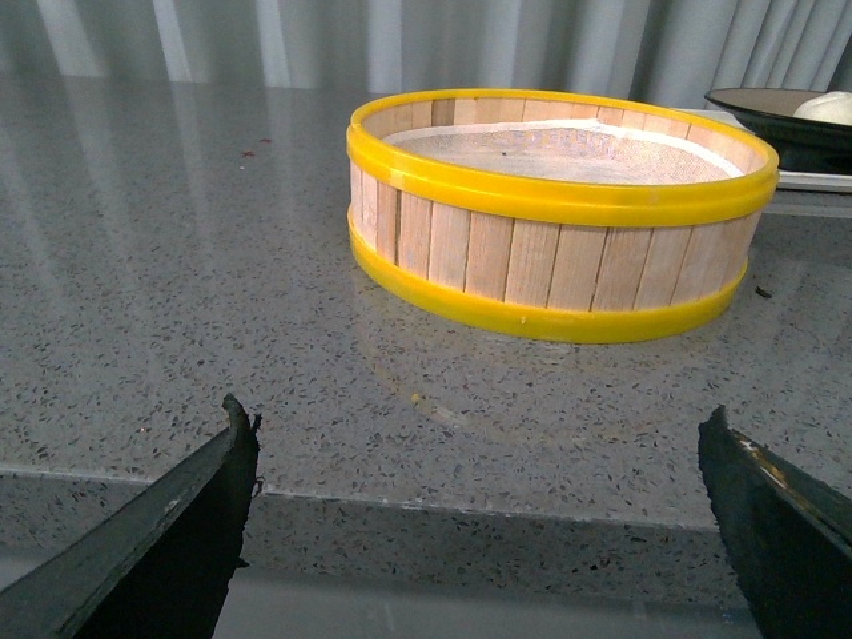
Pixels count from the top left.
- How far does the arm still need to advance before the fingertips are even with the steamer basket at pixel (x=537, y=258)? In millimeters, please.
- About 118 mm.
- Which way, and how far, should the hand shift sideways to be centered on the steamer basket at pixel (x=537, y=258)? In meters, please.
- Right by 0.035 m.
